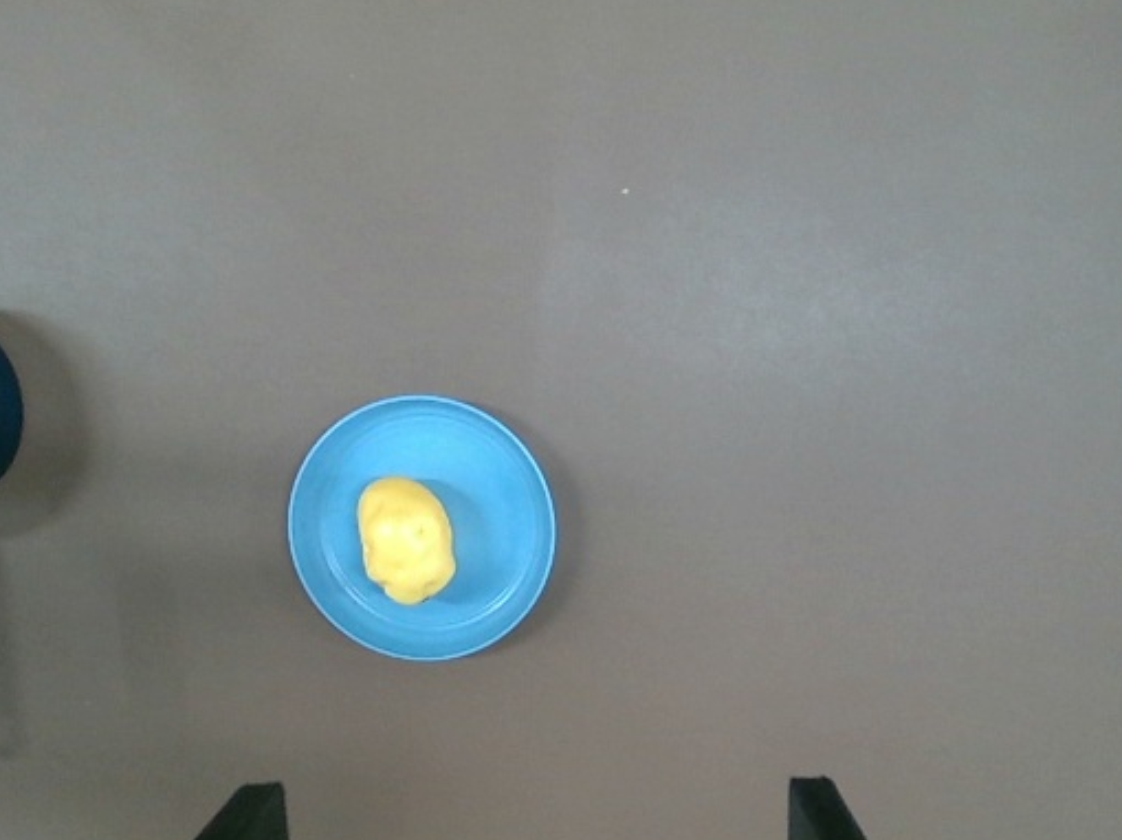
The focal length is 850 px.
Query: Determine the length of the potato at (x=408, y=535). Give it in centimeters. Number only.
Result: 8.9
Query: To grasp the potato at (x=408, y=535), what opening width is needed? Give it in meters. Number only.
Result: 0.063
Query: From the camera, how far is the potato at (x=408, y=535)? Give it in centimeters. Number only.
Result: 59.4
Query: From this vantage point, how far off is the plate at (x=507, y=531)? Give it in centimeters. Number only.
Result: 63.6
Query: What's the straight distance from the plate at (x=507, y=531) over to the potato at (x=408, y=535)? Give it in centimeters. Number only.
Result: 7.7
